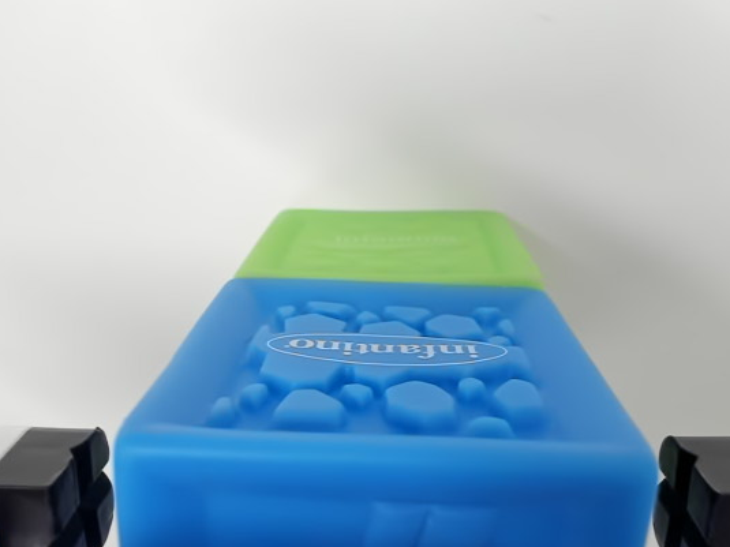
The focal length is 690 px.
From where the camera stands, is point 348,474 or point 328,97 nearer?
point 348,474

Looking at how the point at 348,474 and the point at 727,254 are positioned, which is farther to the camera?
the point at 727,254

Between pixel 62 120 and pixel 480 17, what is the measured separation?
0.319 ft

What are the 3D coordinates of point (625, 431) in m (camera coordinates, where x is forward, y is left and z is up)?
(0.069, -0.026, -0.016)

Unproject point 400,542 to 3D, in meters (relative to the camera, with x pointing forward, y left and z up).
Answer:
(0.068, -0.004, -0.026)

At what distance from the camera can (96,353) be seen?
0.585 feet

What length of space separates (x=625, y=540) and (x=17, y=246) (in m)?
0.154

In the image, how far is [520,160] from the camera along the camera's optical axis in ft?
0.521

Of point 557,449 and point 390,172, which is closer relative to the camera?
point 557,449

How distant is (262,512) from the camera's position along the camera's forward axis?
6.8 cm

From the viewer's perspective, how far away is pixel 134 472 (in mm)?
66

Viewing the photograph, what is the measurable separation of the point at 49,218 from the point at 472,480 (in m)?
0.137

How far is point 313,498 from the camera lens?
67mm

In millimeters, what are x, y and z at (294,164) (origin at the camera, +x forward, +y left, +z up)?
(162, 16, 25)

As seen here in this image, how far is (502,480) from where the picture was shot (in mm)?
66

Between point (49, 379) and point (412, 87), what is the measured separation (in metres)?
0.117

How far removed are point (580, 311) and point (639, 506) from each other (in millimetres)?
107

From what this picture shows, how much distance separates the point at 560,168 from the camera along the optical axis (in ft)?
0.522

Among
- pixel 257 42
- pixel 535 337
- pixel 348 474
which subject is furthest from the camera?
pixel 257 42

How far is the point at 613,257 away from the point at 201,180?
10.0cm

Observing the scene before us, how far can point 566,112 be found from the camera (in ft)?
0.509

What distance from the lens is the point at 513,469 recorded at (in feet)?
0.215

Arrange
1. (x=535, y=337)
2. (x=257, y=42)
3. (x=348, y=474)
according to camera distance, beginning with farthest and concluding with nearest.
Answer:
(x=257, y=42)
(x=535, y=337)
(x=348, y=474)
